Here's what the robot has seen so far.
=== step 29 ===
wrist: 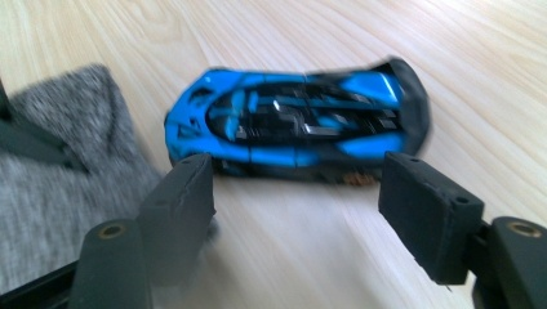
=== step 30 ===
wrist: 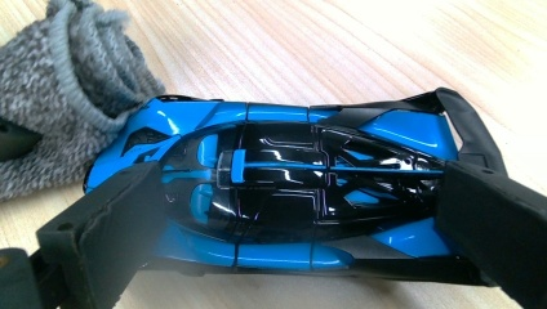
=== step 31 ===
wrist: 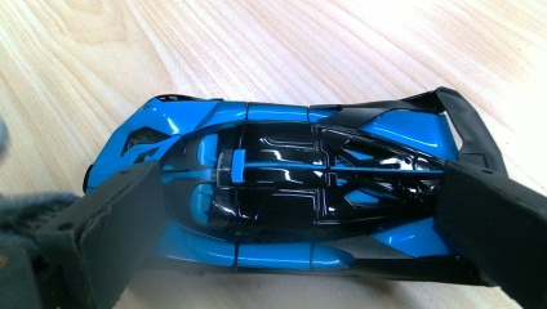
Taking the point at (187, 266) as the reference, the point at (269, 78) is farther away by 62mm.
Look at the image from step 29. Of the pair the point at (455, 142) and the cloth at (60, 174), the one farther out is the point at (455, 142).
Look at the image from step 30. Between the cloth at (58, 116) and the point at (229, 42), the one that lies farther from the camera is the point at (229, 42).
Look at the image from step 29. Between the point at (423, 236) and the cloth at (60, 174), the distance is 143mm.
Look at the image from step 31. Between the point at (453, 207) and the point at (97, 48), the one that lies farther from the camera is the point at (97, 48).
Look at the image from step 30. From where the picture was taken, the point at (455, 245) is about 78mm away.
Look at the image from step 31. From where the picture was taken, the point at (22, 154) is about 131mm away.
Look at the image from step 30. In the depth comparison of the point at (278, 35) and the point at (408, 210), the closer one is the point at (408, 210).
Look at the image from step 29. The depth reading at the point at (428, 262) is 75mm.
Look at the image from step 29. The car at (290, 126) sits 149mm from the camera.
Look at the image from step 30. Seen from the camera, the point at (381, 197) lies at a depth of 88mm.
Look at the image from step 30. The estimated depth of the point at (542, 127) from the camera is 138mm.
